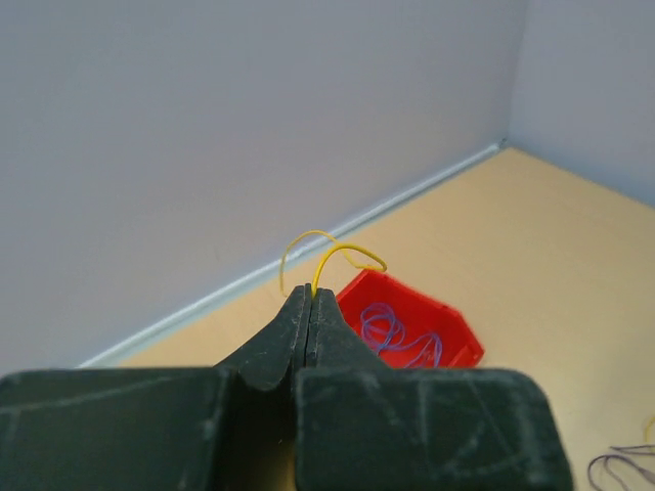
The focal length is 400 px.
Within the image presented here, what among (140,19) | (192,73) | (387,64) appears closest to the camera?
(140,19)

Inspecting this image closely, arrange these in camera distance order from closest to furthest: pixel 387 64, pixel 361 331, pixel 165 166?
pixel 165 166 < pixel 361 331 < pixel 387 64

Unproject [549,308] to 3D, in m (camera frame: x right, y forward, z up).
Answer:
(0.301, 0.548, -0.079)

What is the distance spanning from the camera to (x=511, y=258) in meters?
0.62

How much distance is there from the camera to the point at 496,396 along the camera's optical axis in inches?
1.29

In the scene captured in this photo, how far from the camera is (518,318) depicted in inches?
21.41

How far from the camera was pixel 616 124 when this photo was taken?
0.67 m

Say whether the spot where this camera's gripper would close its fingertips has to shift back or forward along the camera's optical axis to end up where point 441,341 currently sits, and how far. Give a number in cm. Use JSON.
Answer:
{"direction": "forward", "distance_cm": 35.4}

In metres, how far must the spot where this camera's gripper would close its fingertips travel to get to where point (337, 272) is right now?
0.51

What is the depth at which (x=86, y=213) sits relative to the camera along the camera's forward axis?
484mm

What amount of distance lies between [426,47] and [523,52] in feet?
0.83

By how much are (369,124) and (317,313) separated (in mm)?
582

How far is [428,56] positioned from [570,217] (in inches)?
13.98

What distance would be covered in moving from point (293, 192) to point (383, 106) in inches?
7.86

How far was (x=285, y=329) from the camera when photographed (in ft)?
0.33

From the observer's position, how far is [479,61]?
0.70 m

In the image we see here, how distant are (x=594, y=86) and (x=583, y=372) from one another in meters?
0.49

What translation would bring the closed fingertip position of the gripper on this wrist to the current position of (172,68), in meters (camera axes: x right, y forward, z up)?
(-0.172, 0.298, 0.223)

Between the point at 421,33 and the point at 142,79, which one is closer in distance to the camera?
the point at 142,79

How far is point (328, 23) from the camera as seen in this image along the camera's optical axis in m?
0.51

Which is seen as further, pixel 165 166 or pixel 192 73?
pixel 165 166

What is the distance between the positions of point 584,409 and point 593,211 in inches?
14.43

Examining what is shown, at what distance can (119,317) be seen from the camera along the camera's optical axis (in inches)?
23.29

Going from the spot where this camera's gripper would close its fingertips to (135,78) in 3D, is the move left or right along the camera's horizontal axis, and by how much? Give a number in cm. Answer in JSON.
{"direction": "left", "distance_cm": 20.7}

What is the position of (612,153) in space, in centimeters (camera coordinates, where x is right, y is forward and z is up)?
(49.4, 69.4, 17.0)

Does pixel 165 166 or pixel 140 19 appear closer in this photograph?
pixel 140 19

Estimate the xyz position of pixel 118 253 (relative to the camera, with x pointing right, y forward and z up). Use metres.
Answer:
(-0.286, 0.535, -0.003)
